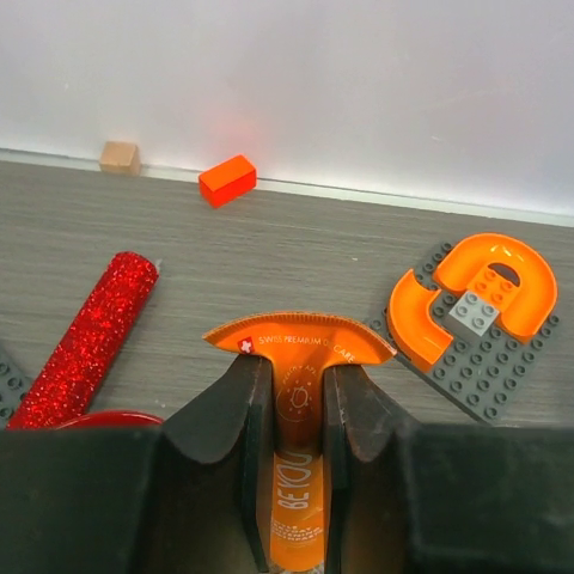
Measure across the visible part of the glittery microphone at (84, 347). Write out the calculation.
Real size ≈ 3.9 cm
Edge pixels: (64, 335), (110, 364)
Size in the image = √((110 − 64)² + (364 − 335)²) = 54 px
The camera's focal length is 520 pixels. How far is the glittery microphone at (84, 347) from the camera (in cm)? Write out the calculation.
Distance = focal length × real size / size in the image = 520 × 3.9 / 54 = 37.6 cm
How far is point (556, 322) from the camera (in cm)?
44.8
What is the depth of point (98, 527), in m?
0.03
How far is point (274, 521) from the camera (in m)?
0.12
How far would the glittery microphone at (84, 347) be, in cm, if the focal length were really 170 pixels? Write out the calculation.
Distance = focal length × real size / size in the image = 170 × 3.9 / 54 = 12.3 cm
